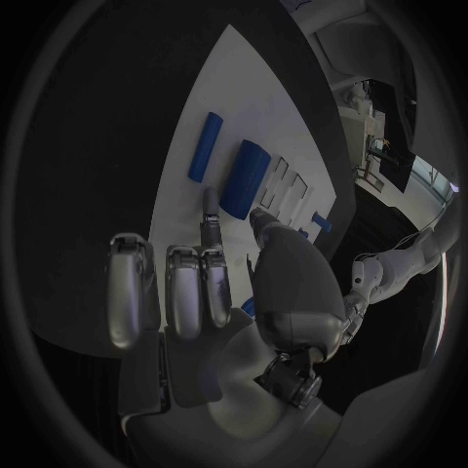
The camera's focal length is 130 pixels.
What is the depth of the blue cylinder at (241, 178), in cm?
12.2
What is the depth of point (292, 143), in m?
0.15
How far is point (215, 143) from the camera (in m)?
0.12
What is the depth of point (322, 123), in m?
0.16
